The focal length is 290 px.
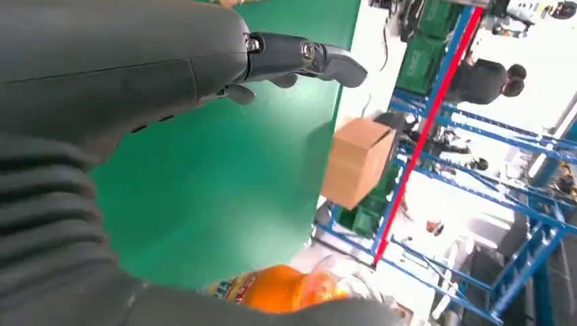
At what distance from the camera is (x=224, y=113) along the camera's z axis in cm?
42.1

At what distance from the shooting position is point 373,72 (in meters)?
0.924

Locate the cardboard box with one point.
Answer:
[358, 161]
